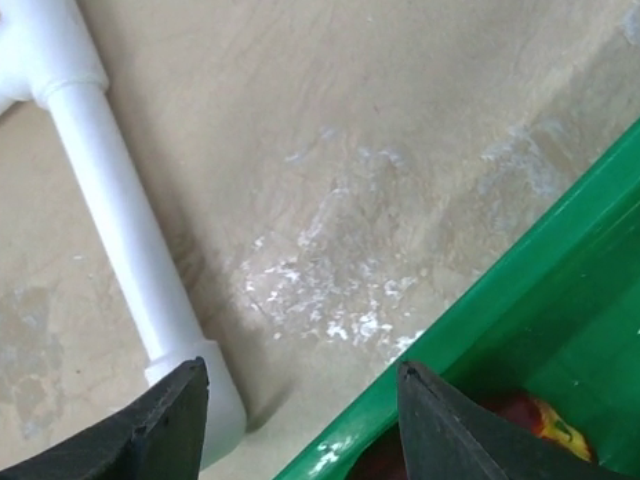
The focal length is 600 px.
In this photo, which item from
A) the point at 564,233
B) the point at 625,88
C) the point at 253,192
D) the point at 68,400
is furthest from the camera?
the point at 68,400

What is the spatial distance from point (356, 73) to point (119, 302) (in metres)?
0.16

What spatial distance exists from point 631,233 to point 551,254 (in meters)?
0.06

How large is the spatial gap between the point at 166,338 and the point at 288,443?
0.07m

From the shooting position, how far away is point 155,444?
3.73 inches

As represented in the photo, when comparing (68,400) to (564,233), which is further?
(68,400)

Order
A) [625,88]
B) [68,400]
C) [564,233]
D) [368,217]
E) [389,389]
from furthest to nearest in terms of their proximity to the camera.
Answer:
[68,400], [368,217], [625,88], [389,389], [564,233]

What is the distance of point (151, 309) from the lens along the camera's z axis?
0.817 feet

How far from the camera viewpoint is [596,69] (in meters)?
0.20

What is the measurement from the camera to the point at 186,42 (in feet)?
0.88

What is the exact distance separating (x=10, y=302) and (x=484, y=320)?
0.28 meters

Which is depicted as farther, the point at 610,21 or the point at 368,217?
the point at 368,217

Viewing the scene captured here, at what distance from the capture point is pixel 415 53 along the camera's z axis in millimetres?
224

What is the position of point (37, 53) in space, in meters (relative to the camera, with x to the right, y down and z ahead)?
(-0.123, -0.081, 0.262)

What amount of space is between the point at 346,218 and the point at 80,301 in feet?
0.51

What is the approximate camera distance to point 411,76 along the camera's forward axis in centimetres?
22.5

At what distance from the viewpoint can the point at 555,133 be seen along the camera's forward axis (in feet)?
0.67

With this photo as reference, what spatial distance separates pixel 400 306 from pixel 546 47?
104 millimetres

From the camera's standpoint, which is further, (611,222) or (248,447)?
(248,447)

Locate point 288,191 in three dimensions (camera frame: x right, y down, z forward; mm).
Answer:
(-13, -20, 249)

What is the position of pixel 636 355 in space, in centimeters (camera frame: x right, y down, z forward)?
(10.4, 3.8, 19.6)

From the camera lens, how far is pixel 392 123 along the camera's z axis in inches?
9.02

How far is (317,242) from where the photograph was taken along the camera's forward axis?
245 millimetres
